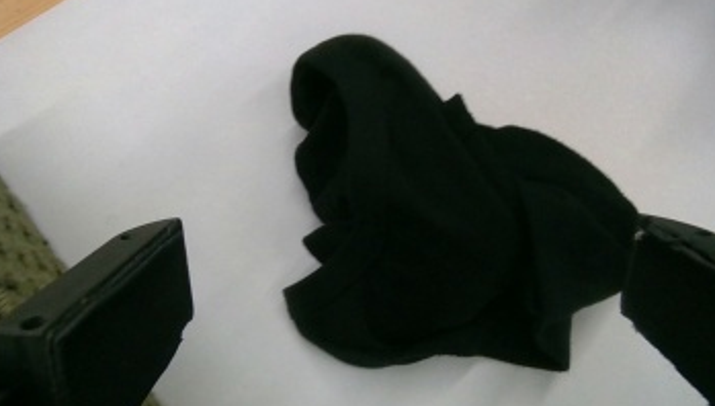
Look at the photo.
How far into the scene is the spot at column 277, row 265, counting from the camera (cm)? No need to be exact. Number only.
25

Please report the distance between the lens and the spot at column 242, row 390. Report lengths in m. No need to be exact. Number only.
0.22

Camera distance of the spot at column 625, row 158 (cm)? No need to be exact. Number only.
28

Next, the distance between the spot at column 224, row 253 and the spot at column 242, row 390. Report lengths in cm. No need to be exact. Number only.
7

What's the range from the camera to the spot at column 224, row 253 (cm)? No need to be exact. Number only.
25

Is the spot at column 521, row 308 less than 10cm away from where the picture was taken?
nope

